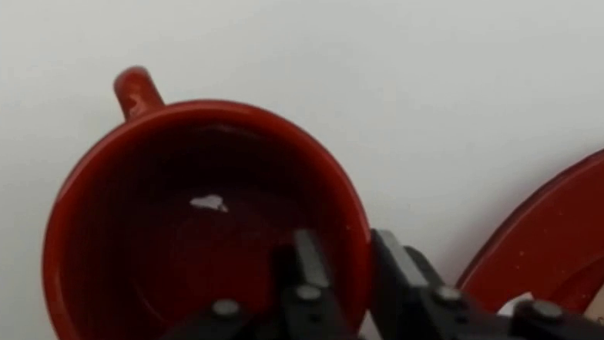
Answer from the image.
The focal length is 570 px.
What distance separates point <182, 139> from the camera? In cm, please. 17.8 cm.
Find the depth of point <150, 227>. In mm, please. 228 mm.
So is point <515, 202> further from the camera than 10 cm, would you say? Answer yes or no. Yes.
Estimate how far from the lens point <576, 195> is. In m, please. 0.225 m.
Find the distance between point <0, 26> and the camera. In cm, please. 23.4 cm.
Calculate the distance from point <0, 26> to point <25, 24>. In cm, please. 1.1 cm.
